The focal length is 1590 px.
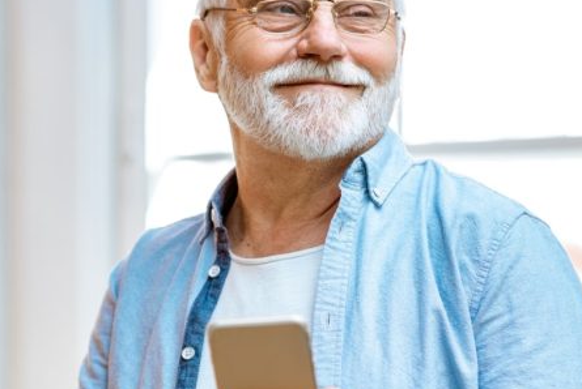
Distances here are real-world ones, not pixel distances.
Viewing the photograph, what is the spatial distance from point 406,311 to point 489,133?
1.15 m

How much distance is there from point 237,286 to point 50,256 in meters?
1.22

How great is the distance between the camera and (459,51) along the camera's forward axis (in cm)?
281

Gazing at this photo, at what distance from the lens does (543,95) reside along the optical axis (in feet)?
9.06

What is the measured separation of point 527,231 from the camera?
167 cm

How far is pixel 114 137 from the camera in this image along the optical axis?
2.98m

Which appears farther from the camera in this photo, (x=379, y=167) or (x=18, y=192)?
(x=18, y=192)

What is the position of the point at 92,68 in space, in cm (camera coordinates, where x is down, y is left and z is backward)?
(-24, 37, -296)

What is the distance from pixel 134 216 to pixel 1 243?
26 cm

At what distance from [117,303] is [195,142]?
3.49 ft

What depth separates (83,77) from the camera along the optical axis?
295 cm

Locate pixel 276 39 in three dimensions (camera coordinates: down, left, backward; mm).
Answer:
(-172, 16, -1772)

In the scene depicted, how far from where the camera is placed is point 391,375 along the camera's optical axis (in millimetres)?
1637

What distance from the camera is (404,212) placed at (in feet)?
5.74

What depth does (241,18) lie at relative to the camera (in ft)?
5.91

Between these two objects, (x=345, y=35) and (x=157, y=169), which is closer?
(x=345, y=35)

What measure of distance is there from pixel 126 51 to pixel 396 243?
1.36m

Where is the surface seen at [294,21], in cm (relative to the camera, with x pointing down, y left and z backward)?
(-19, 0, -177)

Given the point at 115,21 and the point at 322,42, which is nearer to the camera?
the point at 322,42

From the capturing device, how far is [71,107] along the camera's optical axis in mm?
2935

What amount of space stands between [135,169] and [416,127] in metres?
0.53
